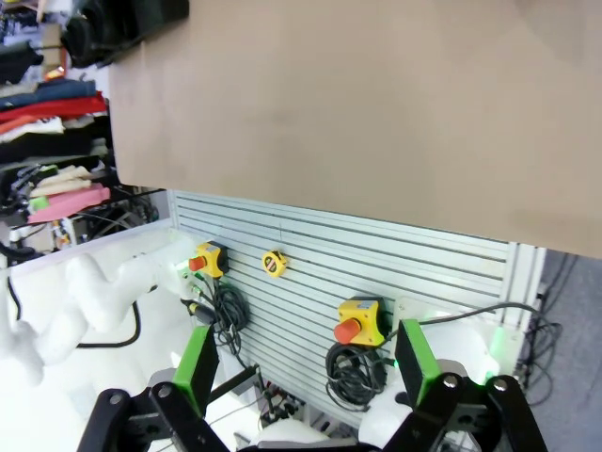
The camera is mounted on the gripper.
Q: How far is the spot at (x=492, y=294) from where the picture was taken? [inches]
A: 18.9
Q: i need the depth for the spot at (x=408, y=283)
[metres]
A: 0.582
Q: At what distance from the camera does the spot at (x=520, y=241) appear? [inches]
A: 12.6
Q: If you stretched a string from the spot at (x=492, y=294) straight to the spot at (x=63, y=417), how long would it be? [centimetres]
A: 207.7
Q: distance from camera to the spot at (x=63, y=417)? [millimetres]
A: 1376
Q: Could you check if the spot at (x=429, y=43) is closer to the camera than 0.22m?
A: No
